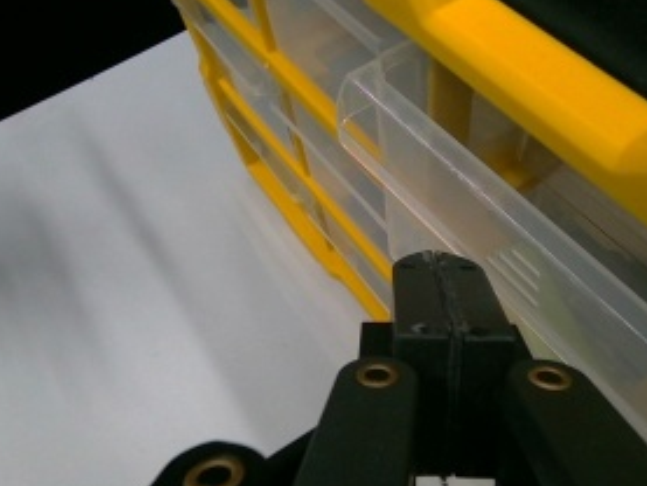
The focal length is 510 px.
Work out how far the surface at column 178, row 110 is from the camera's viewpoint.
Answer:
Roughly 0.560 m from the viewpoint.
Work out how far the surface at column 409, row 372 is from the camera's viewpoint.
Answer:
Roughly 0.073 m from the viewpoint.
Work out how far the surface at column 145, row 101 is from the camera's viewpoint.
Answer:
Roughly 0.576 m from the viewpoint.
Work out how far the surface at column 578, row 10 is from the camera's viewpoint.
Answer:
Roughly 0.102 m from the viewpoint.
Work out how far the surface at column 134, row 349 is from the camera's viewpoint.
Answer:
Roughly 0.427 m from the viewpoint.
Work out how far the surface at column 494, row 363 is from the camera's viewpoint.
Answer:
Roughly 0.078 m from the viewpoint.
